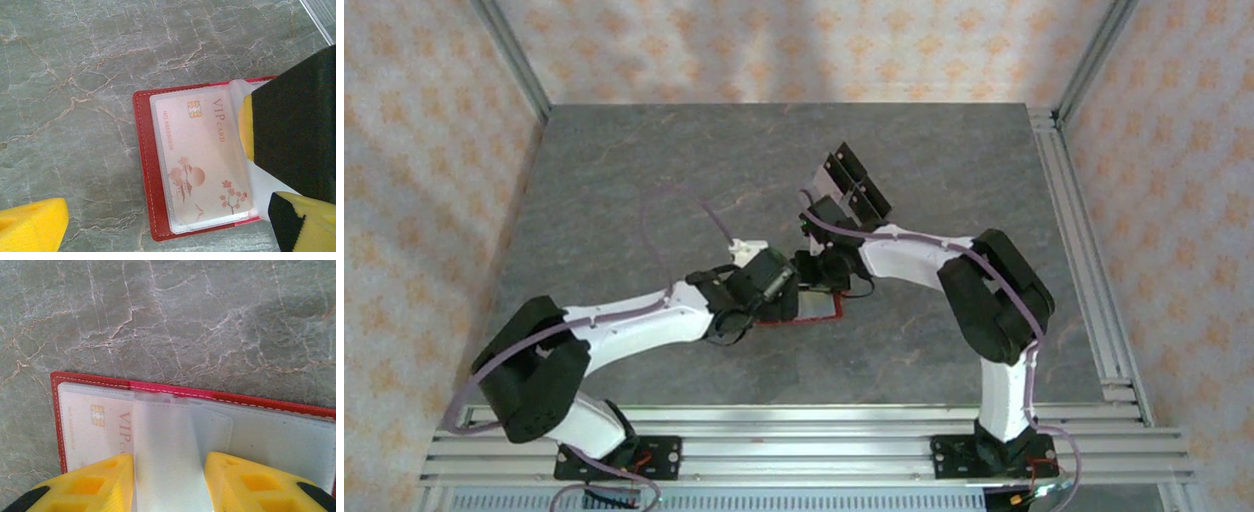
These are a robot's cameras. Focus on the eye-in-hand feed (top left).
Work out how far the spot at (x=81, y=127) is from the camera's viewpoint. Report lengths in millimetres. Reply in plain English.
The z-distance from the camera to the spot at (x=81, y=127) is 148 mm.
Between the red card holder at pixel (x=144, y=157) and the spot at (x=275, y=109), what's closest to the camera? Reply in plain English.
Of the red card holder at pixel (x=144, y=157) and the spot at (x=275, y=109), the lower depth value goes to the spot at (x=275, y=109).
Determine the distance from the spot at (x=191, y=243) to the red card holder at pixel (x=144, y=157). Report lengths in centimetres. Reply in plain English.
The 3D distance between the spot at (x=191, y=243) and the red card holder at pixel (x=144, y=157) comes to 7 cm.
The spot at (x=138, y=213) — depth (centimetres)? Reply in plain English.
The spot at (x=138, y=213) lies at roughly 14 cm from the camera.
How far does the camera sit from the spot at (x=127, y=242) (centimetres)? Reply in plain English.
The spot at (x=127, y=242) is at a depth of 14 cm.
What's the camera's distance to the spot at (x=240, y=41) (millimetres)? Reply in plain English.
From the lens, the spot at (x=240, y=41) is about 165 mm away.
